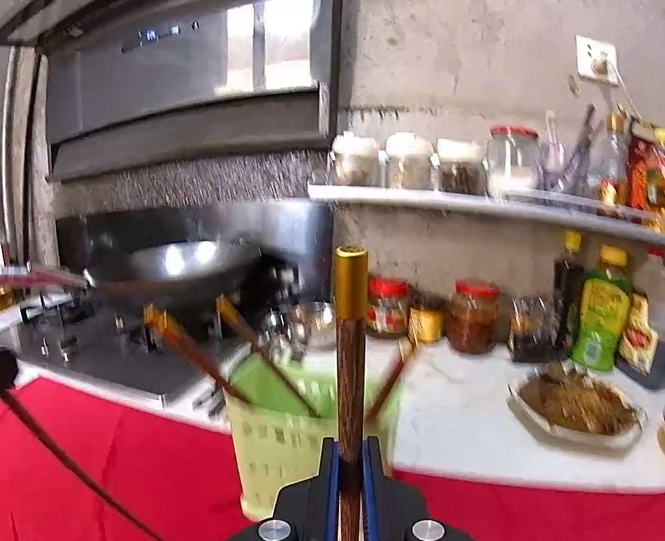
dist the white counter at (474, 428) to point (303, 397) (inches) = 11.9
viewer distance to point (341, 171) (inches) = 28.0
matching gold-capped brown chopstick pixel = (349, 376)
pixel of the green basket = (277, 448)
